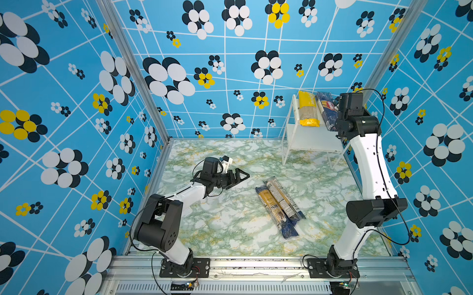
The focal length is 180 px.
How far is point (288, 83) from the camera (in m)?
0.97
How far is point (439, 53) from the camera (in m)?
0.63
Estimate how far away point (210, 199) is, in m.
0.95
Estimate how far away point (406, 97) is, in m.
0.76
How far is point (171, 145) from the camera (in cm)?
120.3
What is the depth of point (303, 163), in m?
1.10
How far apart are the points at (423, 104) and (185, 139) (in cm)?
119.8
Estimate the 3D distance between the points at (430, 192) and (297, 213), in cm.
49.6
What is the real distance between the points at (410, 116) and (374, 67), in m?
0.31
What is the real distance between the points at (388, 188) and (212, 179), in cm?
58.0
